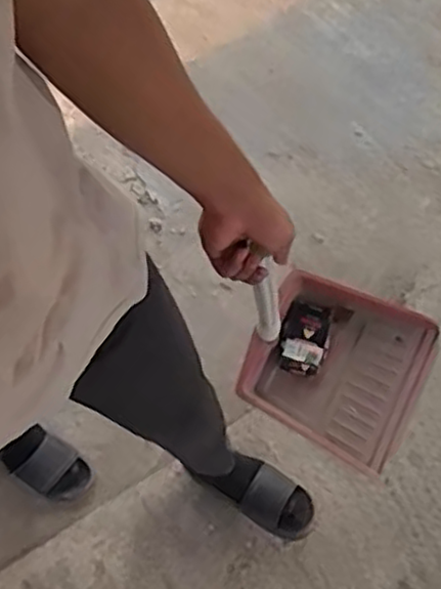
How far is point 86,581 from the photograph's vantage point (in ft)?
4.445

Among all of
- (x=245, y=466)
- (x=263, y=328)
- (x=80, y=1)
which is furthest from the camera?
(x=245, y=466)

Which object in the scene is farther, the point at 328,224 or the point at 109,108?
the point at 328,224

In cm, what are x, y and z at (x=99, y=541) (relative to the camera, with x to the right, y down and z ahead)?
(-22.9, 46.8, 137.1)

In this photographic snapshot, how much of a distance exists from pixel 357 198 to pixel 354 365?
0.563 m

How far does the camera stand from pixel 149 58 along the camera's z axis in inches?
21.01

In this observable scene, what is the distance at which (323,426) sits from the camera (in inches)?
45.53

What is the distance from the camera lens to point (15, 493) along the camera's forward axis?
54.92 inches

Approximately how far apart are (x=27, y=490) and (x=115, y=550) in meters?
0.207

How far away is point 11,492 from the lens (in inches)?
54.86

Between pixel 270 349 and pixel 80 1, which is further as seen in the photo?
pixel 270 349

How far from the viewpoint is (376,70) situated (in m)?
1.736

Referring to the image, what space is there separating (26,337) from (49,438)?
1022 millimetres

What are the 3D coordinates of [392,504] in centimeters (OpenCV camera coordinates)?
(33.1, 40.5, 140.8)

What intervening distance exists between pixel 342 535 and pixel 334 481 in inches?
3.91

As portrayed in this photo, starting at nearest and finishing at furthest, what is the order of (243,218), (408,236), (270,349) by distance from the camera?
(243,218)
(270,349)
(408,236)

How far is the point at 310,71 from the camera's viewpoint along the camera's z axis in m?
1.734

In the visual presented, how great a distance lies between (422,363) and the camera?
1164 mm

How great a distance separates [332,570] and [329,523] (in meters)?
0.083

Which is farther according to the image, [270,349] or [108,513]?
[108,513]

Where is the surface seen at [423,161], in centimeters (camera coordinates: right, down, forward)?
(45.8, -30.1, 166.4)

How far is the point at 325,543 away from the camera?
4.536ft

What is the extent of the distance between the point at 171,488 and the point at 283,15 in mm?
1150
